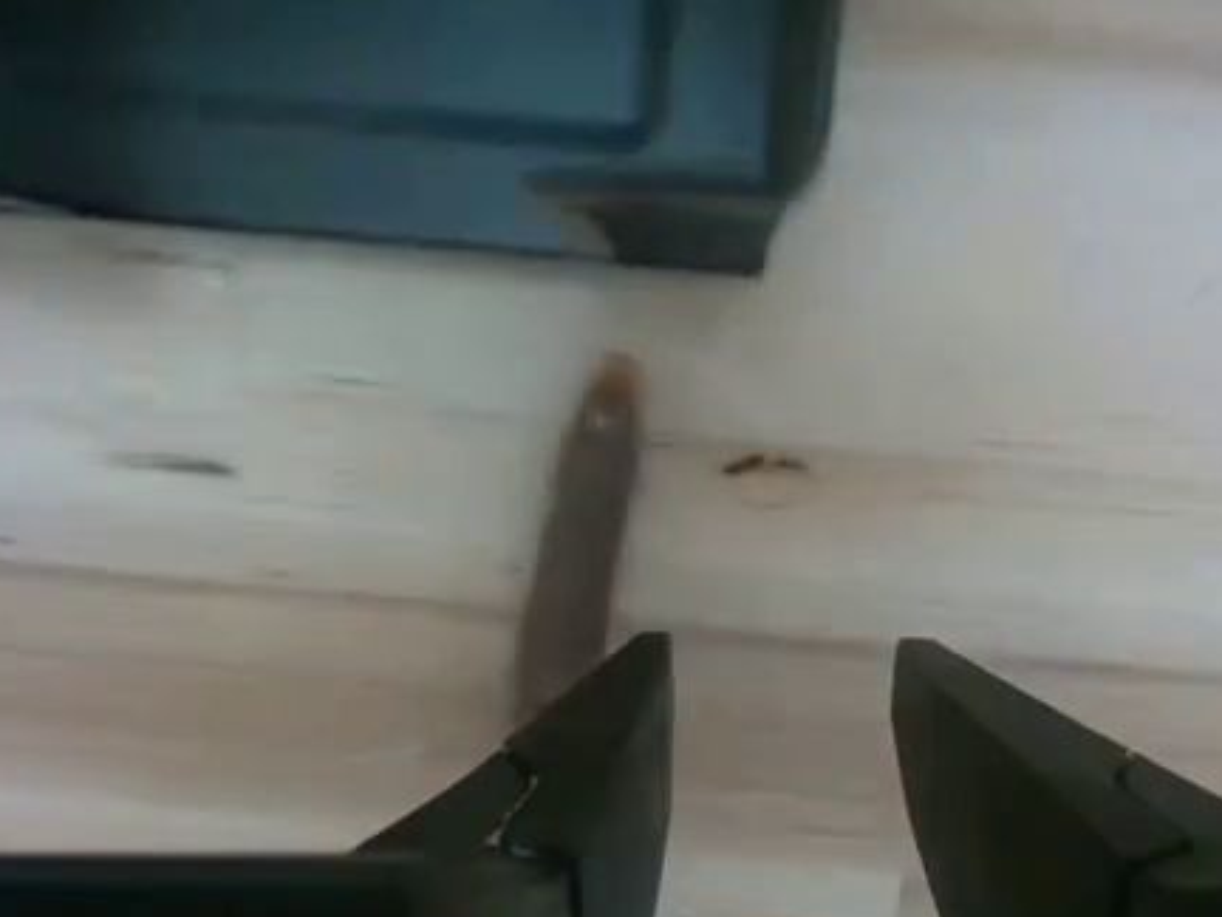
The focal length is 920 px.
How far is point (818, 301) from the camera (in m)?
0.119
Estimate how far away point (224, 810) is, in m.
0.133
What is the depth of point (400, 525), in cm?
12.5
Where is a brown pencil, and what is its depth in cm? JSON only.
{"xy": [575, 536], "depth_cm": 12.5}
